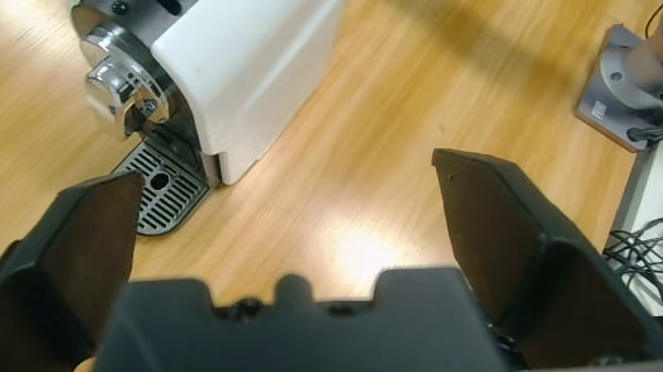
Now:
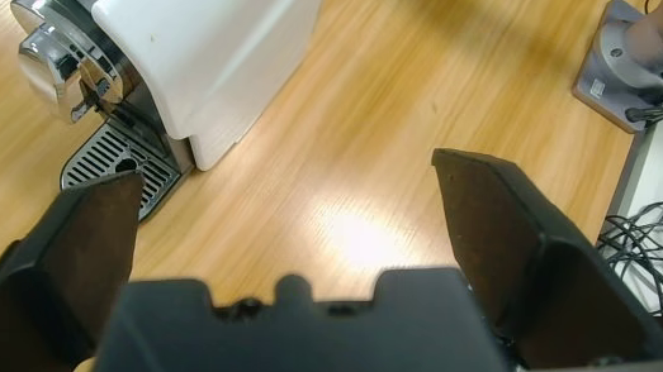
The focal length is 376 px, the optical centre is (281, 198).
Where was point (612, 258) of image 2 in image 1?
[618, 271]
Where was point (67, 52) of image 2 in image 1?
[126, 80]
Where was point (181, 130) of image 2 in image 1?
[214, 147]
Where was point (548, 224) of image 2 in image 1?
on the gripper
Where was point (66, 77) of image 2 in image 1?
[124, 101]
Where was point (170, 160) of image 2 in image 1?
[200, 174]
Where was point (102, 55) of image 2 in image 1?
[153, 82]
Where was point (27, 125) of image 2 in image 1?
[71, 143]
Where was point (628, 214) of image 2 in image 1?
[632, 229]
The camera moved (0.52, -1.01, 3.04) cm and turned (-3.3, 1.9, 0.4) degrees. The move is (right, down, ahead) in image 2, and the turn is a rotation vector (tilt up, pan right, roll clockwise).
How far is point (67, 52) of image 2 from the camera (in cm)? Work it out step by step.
Match in image 1: (126, 80)
Lens distortion: small
With the camera's turn undone = (126, 80) rotated by (3.3, -1.9, -0.4) degrees = (107, 55)
Shift in x = 107 - 67 = 40 px
Pixels from centre = 107 - 281 = -174 px
Depth = (focal length · move right - pixels from centre · move ahead) / shift = (376 · 0.52 - (-174) · 3.04) / 40 = (195.52 - (-528.96)) / 40 = 724.48 / 40 = 18.1 cm
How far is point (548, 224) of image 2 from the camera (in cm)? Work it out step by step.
Match in image 1: it moves with the camera, so can't triangulate
Depth by eye ≈ 7.5 cm
